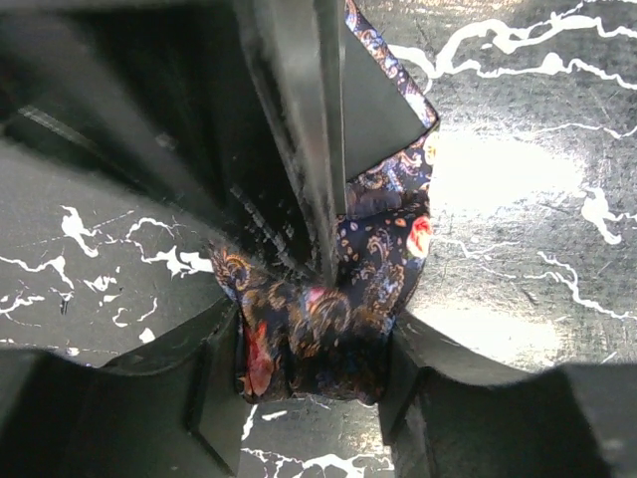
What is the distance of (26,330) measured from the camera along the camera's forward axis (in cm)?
17.2

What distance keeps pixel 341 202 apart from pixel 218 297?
3.12 inches

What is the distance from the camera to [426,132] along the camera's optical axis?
0.146m

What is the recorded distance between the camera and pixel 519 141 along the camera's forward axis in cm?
14.6

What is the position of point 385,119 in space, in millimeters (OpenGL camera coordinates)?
(25, 47, -147)

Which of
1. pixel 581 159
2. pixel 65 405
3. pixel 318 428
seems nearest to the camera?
pixel 65 405

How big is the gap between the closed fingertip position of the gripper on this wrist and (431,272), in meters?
0.047

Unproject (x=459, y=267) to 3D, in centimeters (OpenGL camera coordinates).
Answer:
(5.5, -1.0, -15.4)

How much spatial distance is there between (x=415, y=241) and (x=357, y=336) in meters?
0.031

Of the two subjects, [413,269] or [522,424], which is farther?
[413,269]

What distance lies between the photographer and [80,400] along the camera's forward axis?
0.135 feet

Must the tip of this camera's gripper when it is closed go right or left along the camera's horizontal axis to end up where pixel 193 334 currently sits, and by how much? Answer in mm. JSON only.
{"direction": "left", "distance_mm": 28}

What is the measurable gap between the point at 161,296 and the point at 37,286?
5.7 centimetres

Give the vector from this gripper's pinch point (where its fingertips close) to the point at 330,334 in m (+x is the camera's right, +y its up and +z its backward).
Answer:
(0.005, -0.006, 0.042)

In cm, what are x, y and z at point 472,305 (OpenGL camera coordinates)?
(6.1, -2.5, -15.6)

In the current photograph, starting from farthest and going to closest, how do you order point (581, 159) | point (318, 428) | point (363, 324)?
point (318, 428), point (581, 159), point (363, 324)

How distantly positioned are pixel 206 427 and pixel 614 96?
0.172m

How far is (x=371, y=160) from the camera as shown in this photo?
15.0cm

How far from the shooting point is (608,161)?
0.473ft

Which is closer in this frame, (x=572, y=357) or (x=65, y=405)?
(x=65, y=405)

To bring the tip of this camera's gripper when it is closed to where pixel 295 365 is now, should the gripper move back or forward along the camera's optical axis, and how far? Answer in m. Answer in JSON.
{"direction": "back", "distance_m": 0.040}

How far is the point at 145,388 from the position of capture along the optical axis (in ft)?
0.162

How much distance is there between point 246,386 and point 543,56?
6.06 inches

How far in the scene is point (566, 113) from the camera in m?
0.143

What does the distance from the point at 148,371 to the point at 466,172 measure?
13.0cm

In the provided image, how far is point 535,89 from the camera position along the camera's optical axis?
14.2cm

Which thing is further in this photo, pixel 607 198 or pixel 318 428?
pixel 318 428
